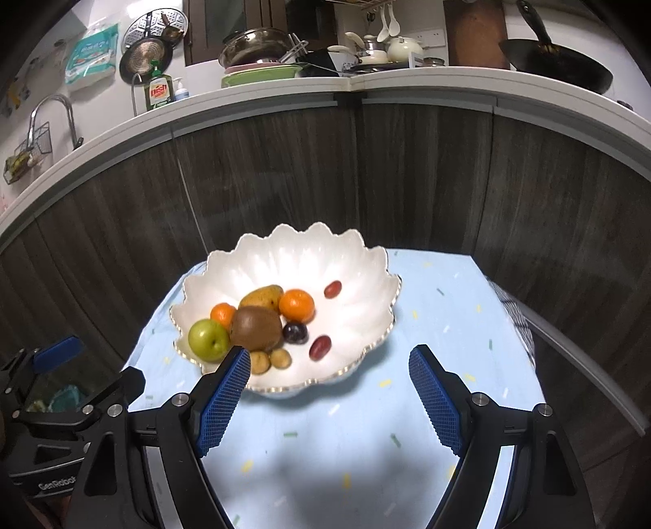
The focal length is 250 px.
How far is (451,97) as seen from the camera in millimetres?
310

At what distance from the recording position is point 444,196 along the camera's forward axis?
435 millimetres

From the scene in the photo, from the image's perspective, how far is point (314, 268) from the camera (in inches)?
15.28

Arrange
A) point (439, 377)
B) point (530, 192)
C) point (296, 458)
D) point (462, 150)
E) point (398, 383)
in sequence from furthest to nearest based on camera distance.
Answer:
1. point (462, 150)
2. point (530, 192)
3. point (398, 383)
4. point (296, 458)
5. point (439, 377)

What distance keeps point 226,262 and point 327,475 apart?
0.316 metres

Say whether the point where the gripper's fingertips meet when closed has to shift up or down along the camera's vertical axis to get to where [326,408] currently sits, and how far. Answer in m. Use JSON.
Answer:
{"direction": "down", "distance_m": 0.093}

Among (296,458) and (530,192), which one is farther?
(530,192)

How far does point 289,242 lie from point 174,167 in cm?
30.6

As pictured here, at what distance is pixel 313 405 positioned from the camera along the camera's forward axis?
0.237m

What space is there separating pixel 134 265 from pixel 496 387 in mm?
694

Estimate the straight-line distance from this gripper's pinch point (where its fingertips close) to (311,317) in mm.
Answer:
187

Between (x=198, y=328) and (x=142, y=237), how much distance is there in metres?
0.364

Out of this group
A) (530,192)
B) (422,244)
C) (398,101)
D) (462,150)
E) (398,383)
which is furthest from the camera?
(422,244)

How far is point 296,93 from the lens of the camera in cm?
43.4

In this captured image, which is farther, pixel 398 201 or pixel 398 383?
pixel 398 201

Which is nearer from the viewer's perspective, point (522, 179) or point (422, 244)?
point (522, 179)

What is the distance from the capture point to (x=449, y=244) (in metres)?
0.476

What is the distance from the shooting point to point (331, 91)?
468 mm

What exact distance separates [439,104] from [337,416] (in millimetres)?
505

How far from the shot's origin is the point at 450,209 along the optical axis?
0.435 meters

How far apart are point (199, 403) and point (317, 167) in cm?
60.7

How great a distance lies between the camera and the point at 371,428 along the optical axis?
0.211 meters

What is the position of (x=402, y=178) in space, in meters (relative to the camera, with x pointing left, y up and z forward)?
(-0.166, 0.231, 0.514)

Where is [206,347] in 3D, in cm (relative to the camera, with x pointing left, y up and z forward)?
(12.9, -7.0, 23.6)

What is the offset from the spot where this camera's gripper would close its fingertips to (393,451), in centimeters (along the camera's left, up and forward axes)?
(-5.9, -12.1, 6.0)

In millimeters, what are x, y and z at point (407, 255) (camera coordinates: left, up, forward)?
(-138, 46, 426)

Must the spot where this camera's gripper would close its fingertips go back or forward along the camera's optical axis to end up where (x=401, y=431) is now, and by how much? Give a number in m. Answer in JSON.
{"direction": "forward", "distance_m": 0.074}
